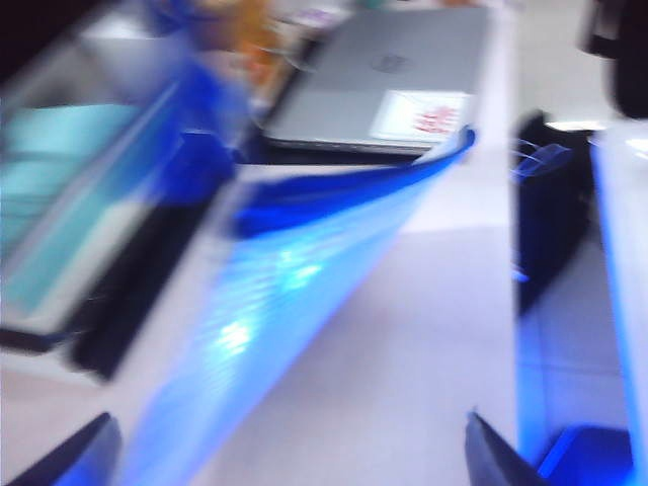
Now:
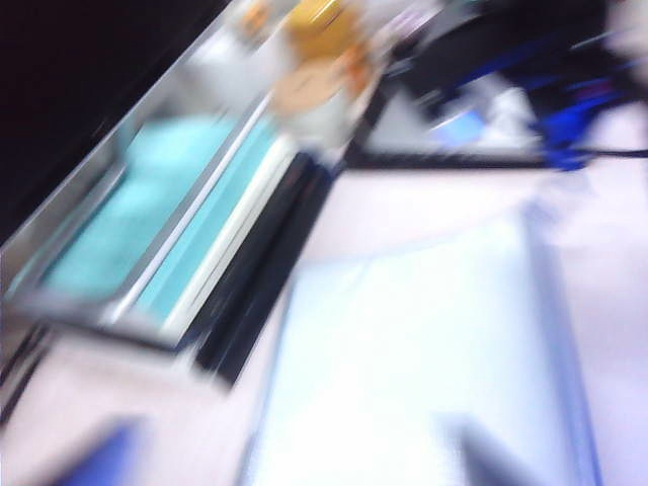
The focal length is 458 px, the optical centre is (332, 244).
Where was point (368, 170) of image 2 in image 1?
[265, 160]
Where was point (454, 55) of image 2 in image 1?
moved
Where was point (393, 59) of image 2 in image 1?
[294, 54]
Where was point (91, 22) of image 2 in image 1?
out of view
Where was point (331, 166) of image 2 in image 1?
[228, 155]
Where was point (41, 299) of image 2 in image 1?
out of view
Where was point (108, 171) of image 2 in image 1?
out of view
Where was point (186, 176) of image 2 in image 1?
[69, 161]
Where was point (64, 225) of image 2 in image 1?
out of view
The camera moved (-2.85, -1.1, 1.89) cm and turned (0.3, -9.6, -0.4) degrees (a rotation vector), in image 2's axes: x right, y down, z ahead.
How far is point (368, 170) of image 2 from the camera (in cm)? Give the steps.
In image 1: (265, 160)
Lens distortion: small
Corrected for the turn = (265, 160) rotated by (-0.3, 9.6, 0.4) degrees = (343, 163)
Disparity in x = 343 − 368 = -25 px
Pixels from centre = 343 − 332 = 11 px
Depth = (focal length × move right − pixels from centre × move ahead) / disparity = (458 × (-2.85) − 11 × 1.89) / (-25) = (-1305.3 − 20.79) / (-25) = -1326.09 / (-25) = 53.0 cm
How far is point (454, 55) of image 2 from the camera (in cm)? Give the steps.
In image 1: it moved, so can't triangulate
Estimated depth ≈ 25.0 cm
